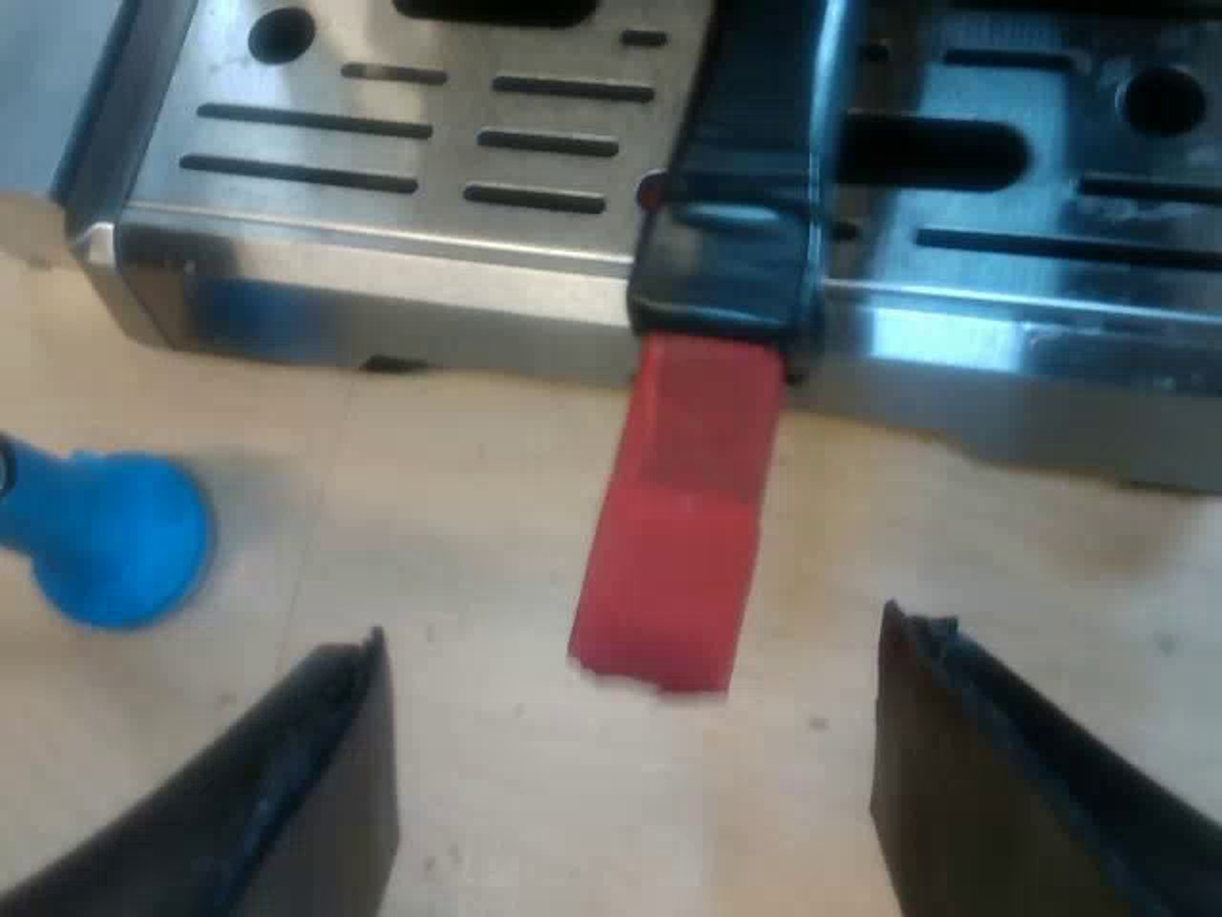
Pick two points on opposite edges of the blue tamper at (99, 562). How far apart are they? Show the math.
Real size: about 4.8 cm
Edges: (92, 628), (112, 453)
Size in the image = sqrt((112 - 92)^2 + (628 - 453)^2) = 176 px
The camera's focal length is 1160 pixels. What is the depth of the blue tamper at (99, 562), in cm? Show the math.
Distance from the camera = focal length * real size / size in the image = 1160 * 4.8 / 176 = 31.6 cm
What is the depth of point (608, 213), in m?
0.280
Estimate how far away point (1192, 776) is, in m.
0.274
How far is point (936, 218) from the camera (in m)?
0.263
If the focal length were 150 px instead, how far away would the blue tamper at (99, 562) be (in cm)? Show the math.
Distance from the camera = focal length * real size / size in the image = 150 * 4.8 / 176 = 4.1 cm
